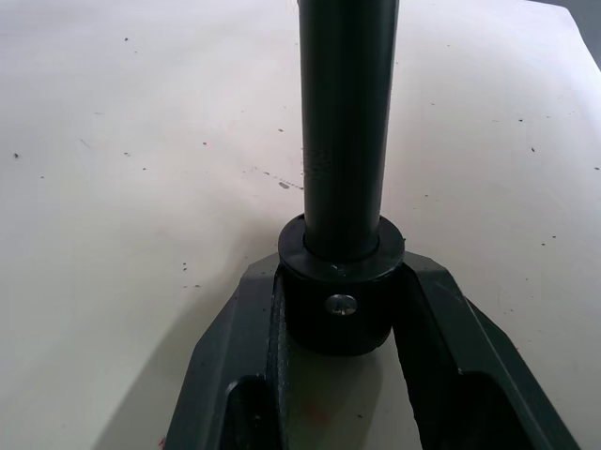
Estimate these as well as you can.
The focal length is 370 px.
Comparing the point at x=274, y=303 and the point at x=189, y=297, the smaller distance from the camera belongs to the point at x=274, y=303.
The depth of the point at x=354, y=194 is 71 mm.
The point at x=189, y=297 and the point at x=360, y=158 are 63 mm apart.
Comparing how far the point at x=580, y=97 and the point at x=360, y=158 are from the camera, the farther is the point at x=580, y=97.
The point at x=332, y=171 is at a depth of 69 mm.
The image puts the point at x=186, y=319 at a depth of 98 mm.
